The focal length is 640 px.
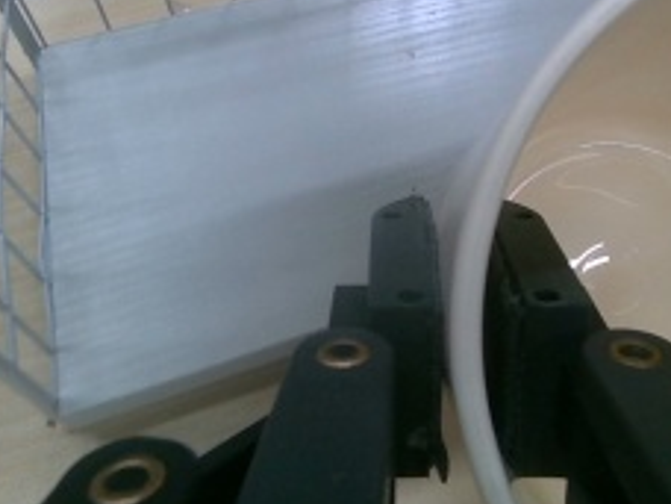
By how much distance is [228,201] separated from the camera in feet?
0.668

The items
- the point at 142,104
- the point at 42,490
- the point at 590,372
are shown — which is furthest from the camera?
the point at 142,104

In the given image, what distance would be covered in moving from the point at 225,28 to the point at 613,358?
0.222 m

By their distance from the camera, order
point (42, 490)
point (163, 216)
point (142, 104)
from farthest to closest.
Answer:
point (142, 104), point (163, 216), point (42, 490)

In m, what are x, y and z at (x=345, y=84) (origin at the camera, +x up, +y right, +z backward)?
(0.061, 0.004, -0.230)

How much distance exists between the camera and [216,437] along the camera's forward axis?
0.587 ft

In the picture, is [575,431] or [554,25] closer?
[575,431]

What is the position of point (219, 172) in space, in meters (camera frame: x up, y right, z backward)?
(0.026, -0.037, -0.211)

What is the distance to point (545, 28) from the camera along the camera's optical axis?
240 millimetres

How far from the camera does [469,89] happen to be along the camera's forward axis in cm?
22.4

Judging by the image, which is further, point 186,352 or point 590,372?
point 186,352

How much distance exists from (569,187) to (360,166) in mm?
71

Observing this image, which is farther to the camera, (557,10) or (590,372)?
(557,10)

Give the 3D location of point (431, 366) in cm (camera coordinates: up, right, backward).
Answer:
(-1.4, 1.2, -8.0)

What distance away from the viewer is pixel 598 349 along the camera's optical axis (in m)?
0.071

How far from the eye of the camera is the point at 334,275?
18.5 centimetres

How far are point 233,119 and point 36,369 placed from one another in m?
0.100

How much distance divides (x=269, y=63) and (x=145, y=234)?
8.3cm

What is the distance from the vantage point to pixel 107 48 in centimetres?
25.2

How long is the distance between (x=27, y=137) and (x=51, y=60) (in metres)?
0.033

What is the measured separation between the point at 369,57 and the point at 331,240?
0.084 meters

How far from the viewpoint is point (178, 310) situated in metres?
0.184

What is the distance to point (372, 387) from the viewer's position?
2.67 inches
